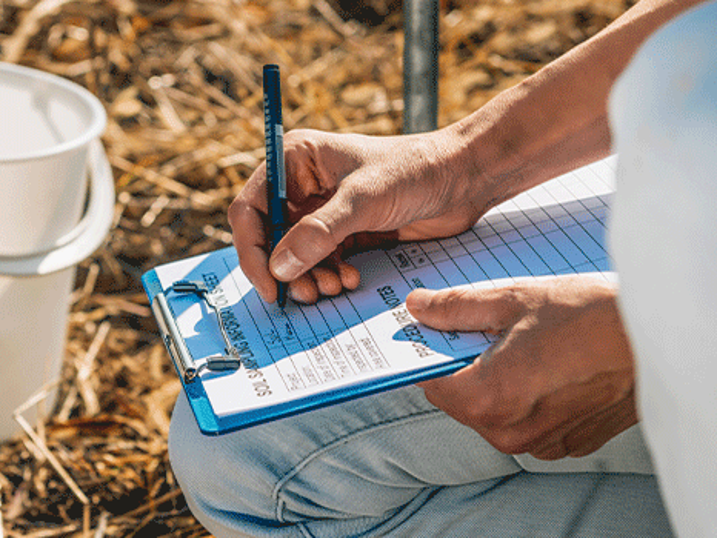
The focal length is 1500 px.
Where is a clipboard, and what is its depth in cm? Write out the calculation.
Pixel: (379, 300)
Opposite edges: (176, 369), (605, 222)
Apparent size = √((605 − 176)² + (369 − 222)²) = 453 px
Physical size ≈ 26.3 cm
Depth = focal length × physical size ÷ apparent size = 1500 × 26.3 ÷ 453 = 87.1 cm
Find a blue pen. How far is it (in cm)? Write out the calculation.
Pixel: (276, 162)
Opposite edges: (270, 63), (282, 306)
Apparent size = √((282 − 270)² + (306 − 63)²) = 243 px
Physical size ≈ 13.9 cm
Depth = focal length × physical size ÷ apparent size = 1500 × 13.9 ÷ 243 = 85.8 cm
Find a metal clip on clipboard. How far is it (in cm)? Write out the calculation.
Pixel: (179, 338)
Opposite edges: (166, 289), (214, 371)
Apparent size = √((214 − 166)² + (371 − 289)²) = 95 px
Physical size ≈ 5.2 cm
Depth = focal length × physical size ÷ apparent size = 1500 × 5.2 ÷ 95 = 82.1 cm
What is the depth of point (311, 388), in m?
0.776
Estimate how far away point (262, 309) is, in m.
0.869
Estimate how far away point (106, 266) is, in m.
1.470
